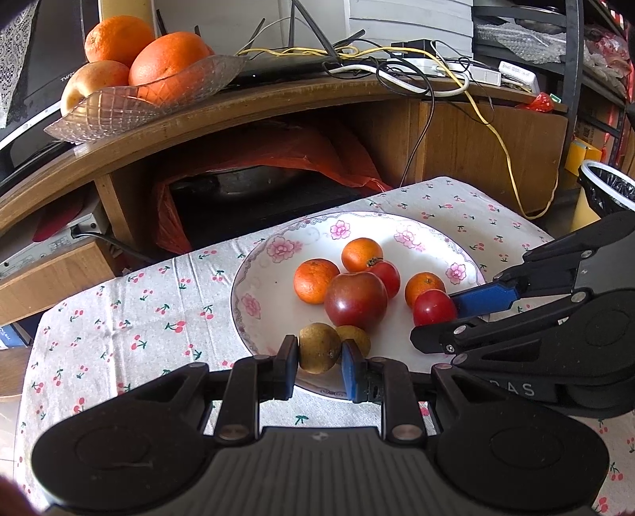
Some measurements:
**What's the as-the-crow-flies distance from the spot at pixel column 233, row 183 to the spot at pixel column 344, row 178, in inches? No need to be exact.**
Approx. 6 inches.

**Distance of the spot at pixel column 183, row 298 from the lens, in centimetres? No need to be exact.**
Approx. 24 centimetres.

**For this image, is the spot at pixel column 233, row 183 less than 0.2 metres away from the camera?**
No.

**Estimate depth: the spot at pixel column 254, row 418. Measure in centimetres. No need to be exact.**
Approx. 7 centimetres.

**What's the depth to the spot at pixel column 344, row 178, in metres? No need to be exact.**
Approx. 0.39 metres.

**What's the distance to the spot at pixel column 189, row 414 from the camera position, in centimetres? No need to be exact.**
Approx. 7 centimetres.

